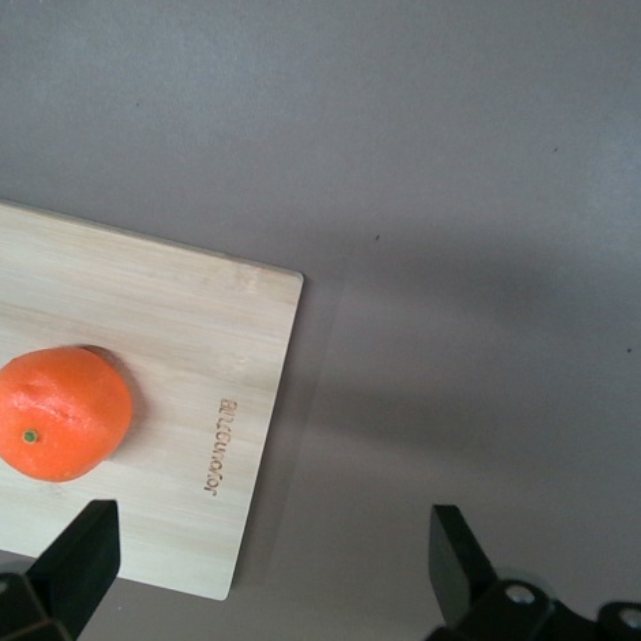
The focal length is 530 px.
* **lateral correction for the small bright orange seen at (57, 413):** Left.
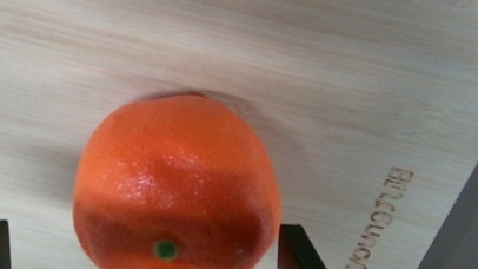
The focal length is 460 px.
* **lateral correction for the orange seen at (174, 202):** Right.
